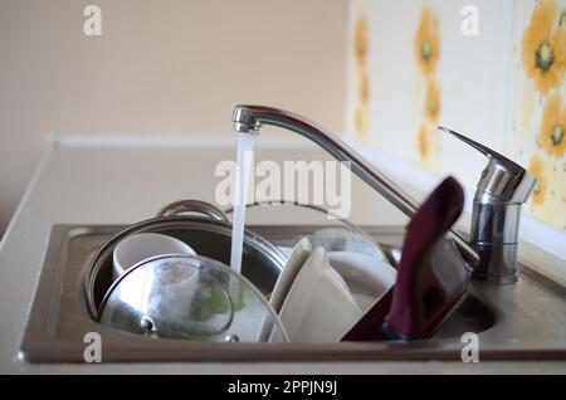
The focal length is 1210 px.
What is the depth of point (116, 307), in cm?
126.8
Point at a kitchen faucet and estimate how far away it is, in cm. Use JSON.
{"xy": [487, 199], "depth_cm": 136.7}
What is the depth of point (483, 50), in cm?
176.1
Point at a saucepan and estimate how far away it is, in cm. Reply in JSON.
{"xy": [194, 235], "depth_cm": 155.1}
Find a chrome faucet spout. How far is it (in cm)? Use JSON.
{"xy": [341, 154], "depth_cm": 137.0}
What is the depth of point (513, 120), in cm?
164.2
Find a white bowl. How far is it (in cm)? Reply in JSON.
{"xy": [318, 303], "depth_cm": 130.9}
